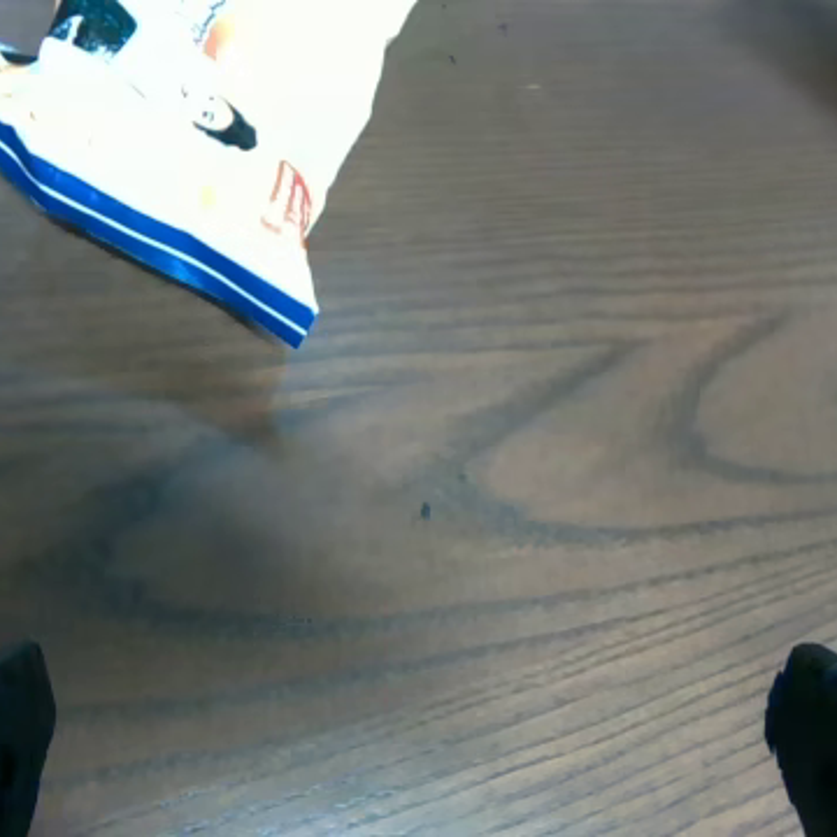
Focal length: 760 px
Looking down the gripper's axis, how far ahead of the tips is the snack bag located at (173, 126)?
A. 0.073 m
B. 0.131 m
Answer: B
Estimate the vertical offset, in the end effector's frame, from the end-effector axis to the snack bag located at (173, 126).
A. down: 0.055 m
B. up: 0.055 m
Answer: B
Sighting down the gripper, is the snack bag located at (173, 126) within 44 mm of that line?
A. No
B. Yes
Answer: A
